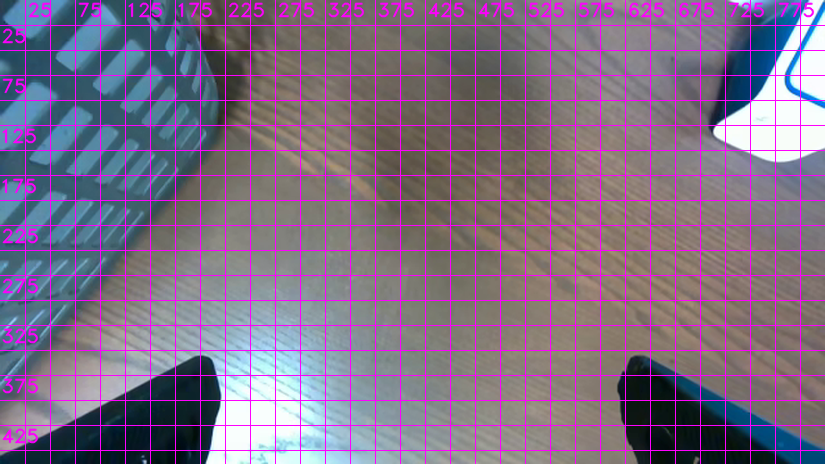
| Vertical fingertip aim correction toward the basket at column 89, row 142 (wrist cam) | up |
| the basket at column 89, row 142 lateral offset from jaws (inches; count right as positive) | -5.6 |
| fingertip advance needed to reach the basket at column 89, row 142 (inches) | 4.3 |
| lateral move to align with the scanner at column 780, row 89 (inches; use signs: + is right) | 12.0 |
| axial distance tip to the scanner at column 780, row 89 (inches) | 11.5 |
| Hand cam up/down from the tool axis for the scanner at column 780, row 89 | up |
